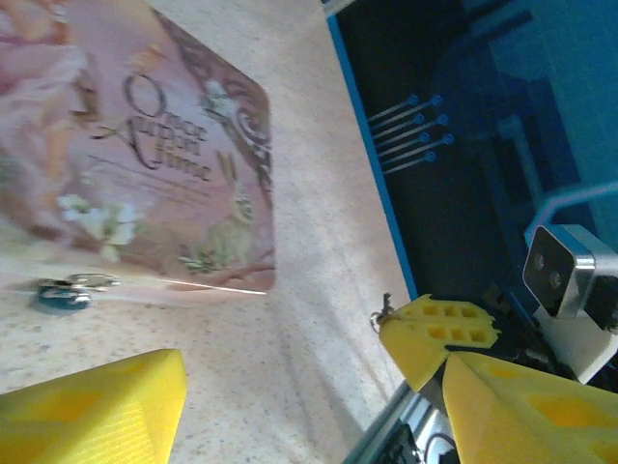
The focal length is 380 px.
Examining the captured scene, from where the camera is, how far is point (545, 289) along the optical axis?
21.1 centimetres

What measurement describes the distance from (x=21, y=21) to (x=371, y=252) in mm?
499

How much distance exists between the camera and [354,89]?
735 mm

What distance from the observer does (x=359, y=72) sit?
749 millimetres

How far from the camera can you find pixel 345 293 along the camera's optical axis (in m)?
0.504

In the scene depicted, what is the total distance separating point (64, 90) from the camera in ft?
0.598

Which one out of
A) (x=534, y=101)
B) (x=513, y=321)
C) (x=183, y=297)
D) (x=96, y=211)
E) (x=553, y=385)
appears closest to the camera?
(x=553, y=385)

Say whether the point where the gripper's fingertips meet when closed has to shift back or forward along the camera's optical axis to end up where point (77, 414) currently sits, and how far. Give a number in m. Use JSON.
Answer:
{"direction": "back", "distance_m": 0.024}

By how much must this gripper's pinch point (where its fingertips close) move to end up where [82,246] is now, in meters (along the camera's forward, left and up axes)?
(0.079, 0.105, 0.028)

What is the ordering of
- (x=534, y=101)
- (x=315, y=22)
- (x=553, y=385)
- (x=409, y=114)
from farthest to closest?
1. (x=409, y=114)
2. (x=315, y=22)
3. (x=534, y=101)
4. (x=553, y=385)

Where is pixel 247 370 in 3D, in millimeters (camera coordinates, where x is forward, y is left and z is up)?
(338, 55, -125)

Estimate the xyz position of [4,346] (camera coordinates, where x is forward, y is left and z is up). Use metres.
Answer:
(0.206, 0.169, -0.064)

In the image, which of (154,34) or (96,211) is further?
(154,34)

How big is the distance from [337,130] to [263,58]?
173 millimetres

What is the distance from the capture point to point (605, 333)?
191 mm

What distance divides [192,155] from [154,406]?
0.615 feet

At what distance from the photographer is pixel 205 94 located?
0.262 m

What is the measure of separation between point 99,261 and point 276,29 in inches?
18.70

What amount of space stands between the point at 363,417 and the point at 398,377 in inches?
4.73

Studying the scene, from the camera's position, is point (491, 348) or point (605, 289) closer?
point (605, 289)

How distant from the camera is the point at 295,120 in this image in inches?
20.35

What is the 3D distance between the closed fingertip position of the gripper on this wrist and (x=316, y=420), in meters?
0.343

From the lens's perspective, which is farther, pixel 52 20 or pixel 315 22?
pixel 315 22

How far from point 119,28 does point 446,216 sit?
600mm

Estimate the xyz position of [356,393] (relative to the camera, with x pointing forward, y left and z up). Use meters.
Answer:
(0.466, -0.060, -0.202)

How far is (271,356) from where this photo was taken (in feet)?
1.205

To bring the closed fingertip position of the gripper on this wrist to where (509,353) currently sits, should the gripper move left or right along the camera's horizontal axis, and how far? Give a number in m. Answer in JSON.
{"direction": "right", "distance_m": 0.108}
